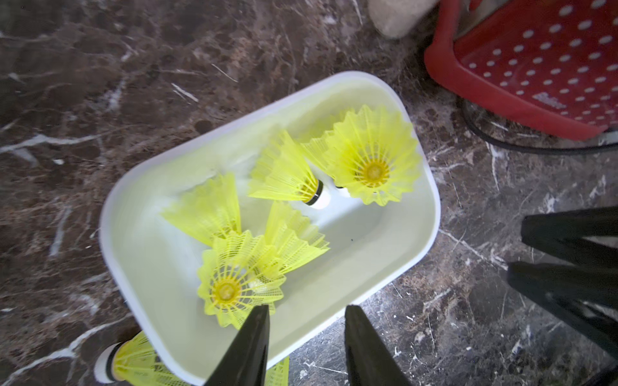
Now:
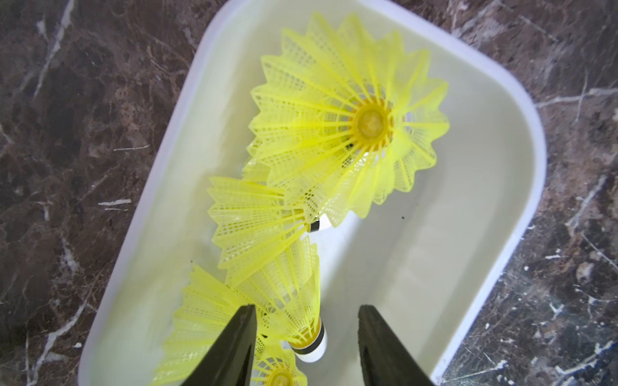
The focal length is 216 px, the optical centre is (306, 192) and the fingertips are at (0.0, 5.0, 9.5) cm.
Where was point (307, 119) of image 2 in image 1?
[353, 144]
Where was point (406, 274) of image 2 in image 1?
[336, 271]
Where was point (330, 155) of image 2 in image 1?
[349, 169]
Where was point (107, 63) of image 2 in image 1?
[248, 19]
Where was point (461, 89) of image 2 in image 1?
[417, 194]
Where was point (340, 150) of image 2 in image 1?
[354, 171]
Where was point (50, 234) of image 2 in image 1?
[115, 70]
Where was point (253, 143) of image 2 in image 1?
[329, 132]
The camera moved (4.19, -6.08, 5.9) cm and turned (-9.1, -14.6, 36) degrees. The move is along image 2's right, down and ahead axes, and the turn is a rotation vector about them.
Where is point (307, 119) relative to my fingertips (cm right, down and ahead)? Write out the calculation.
In image 1: (353, 144)
Lens distortion: small
Corrected for the turn = (353, 144) rotated by (9.1, 14.6, -36) degrees = (361, 64)
Shift in y = 64 - 119 = -55 px
Pixels from centre = 64 - 192 = -128 px
Depth = (focal length * move down - pixels from centre * move ahead) / shift = (216 * (-6.08) - (-128) * 5.9) / (-55) = (-1313.28 - (-755.2)) / (-55) = -558.08 / (-55) = 10.1 cm
Right of the camera ≈ 0.1 cm
Down from the camera ≈ -3.2 cm
From the fingertips = (right, down, depth) - fingertips = (0.1, -3.2, 10.1) - (0.0, 5.0, 9.5) = (0.1, -8.2, 0.6) cm
Between the fingers? no
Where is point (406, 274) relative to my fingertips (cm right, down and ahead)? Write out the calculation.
In image 1: (336, 271)
Lens distortion: small
Corrected for the turn = (336, 271) rotated by (9.1, 14.6, -36) degrees = (424, 190)
Shift in y = 190 - 274 = -84 px
Pixels from centre = 190 - 192 = -2 px
Depth = (focal length * move down - pixels from centre * move ahead) / shift = (216 * (-6.08) - (-2) * 5.9) / (-84) = (-1313.28 - (-11.8)) / (-84) = -1301.48 / (-84) = 15.5 cm
Right of the camera ≈ 7.2 cm
Down from the camera ≈ 5.5 cm
From the fingertips = (right, down, depth) - fingertips = (7.2, 5.5, 15.5) - (0.0, 5.0, 9.5) = (7.2, 0.5, 6.0) cm
Between the fingers? no
